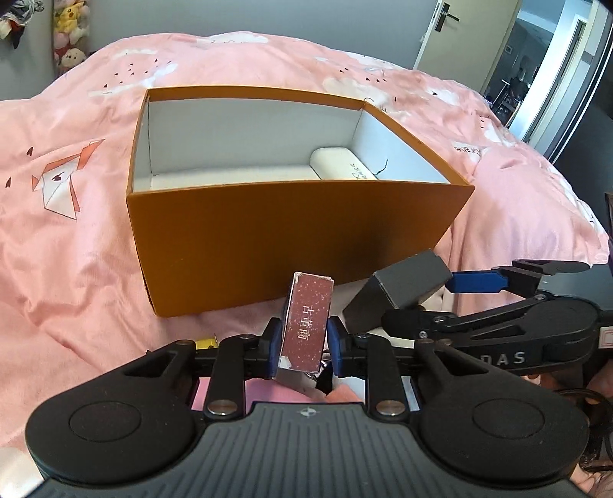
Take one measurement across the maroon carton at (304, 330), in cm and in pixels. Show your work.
Real span ≈ 5.3 cm
Edge pixels: (298, 371), (313, 274)
Apparent span = √((313 − 298)² + (371 − 274)²) = 98 px
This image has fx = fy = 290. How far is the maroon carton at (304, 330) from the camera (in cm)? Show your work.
Distance from the camera = focal length × real span / apparent span = 290 × 5.3 / 98 = 15.7 cm
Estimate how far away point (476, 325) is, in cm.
12.1
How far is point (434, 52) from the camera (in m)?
1.611
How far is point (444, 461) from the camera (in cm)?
4.0
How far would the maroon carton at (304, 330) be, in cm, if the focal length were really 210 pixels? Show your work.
Distance from the camera = focal length × real span / apparent span = 210 × 5.3 / 98 = 11.4 cm
